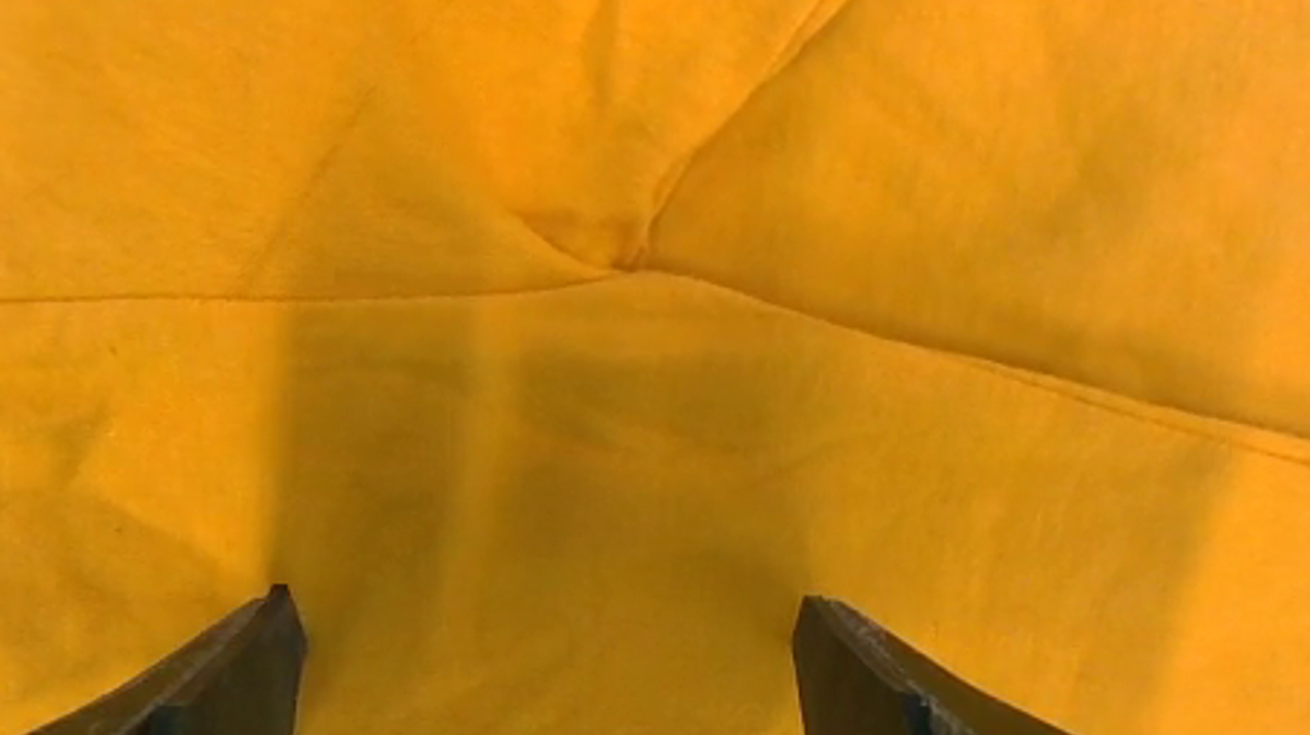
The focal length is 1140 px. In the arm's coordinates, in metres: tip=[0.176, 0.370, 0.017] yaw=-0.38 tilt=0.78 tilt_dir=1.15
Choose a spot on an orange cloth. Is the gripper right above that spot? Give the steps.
Orange cloth: pixel (556, 219)
Spot straight below the gripper: (546, 628)
Gap right in the picture ≈ 0.001 m
Gap up in the picture ≈ 0.053 m
Picture right, in the arm's axes = (cos(yaw), sin(yaw)) = (cos(-0.38), sin(-0.38)) = (0.929, -0.371)
Picture up, in the arm's axes = (-sin(yaw), cos(yaw)) = (0.371, 0.929)
Move = gap right · picture right + gap up · picture up = 0.001 · (0.929, -0.371) + 0.053 · (0.371, 0.929) = (0.021, 0.049) m
Goal = tip + move = (0.176, 0.370) + (0.021, 0.049) = (0.197, 0.419) m
Length of the move = √(0.021² + 0.049²) = 0.053 m
Lined up (within 0.02 m)? 0.053 ≥ 0.02, so no
